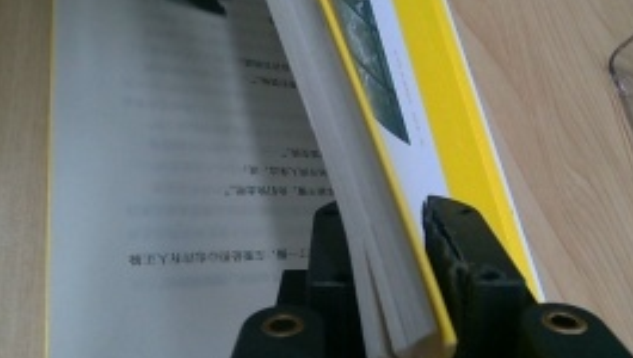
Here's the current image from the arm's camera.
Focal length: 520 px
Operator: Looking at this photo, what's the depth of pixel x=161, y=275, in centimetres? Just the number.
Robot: 13.8
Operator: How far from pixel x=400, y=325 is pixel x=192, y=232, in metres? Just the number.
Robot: 0.084
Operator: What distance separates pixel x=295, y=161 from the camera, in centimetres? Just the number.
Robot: 16.9
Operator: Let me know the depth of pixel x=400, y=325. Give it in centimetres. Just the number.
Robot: 7.8
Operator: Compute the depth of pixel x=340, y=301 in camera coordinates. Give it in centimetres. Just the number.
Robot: 7.8
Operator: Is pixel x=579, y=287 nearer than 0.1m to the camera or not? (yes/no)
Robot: No.
